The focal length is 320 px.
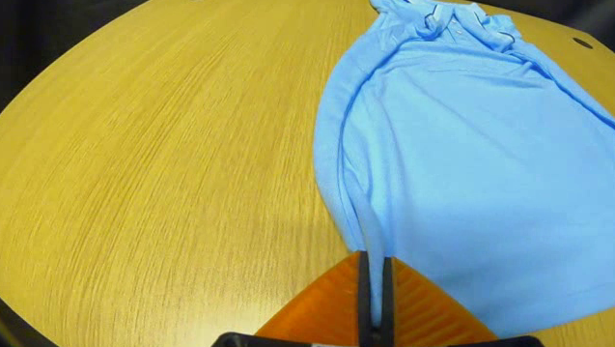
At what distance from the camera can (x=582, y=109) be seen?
23.3 centimetres

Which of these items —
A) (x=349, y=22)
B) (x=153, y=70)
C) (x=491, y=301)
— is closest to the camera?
(x=491, y=301)

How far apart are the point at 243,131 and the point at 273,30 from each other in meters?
0.207

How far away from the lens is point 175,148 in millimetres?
211

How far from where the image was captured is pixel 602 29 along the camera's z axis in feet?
1.471

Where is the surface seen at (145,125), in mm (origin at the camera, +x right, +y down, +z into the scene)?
(-136, -39, 228)

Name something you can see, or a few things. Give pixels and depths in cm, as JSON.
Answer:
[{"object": "light blue shirt", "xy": [477, 164], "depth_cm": 19.1}, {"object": "wooden desk", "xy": [150, 135], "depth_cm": 21.9}]

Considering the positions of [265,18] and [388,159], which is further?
[265,18]

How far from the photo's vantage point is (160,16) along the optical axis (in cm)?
41.4

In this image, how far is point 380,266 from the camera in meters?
0.136

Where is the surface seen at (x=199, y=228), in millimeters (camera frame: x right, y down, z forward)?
(-63, 36, 168)

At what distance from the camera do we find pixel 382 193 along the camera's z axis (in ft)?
0.592

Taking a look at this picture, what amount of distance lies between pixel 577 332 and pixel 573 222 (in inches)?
3.55

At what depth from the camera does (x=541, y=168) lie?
0.184 metres

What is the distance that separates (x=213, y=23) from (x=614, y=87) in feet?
2.046

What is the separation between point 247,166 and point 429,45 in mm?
255

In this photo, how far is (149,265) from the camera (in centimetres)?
15.1

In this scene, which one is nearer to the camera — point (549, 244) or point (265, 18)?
point (549, 244)
